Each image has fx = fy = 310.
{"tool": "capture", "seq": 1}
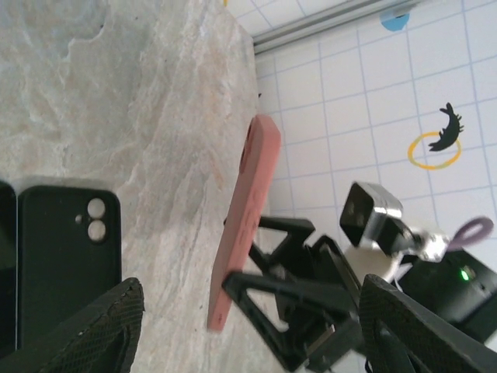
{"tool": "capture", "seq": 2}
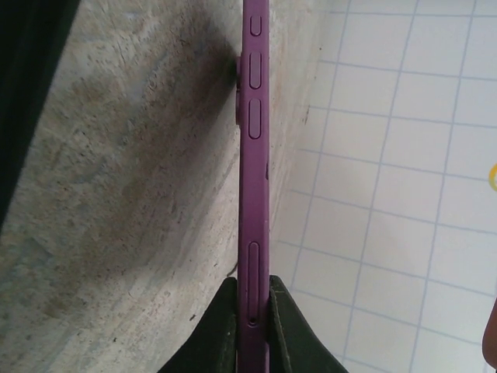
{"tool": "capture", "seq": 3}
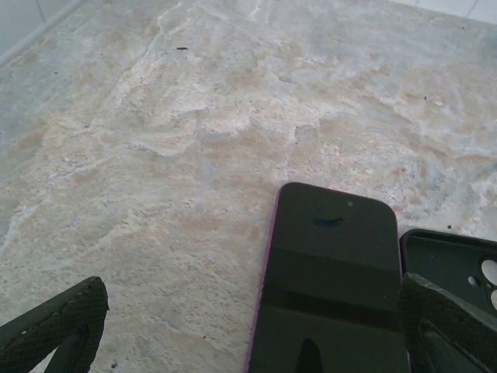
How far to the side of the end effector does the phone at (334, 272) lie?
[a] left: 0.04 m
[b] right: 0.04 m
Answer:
b
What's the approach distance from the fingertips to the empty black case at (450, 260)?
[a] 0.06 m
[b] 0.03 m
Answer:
a
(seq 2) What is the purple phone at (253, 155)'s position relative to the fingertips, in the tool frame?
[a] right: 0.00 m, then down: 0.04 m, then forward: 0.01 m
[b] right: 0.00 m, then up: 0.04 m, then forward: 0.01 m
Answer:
b
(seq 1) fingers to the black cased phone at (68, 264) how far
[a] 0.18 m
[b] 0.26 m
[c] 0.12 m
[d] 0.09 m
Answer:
a
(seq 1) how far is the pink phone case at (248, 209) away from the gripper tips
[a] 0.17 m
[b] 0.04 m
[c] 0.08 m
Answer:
c
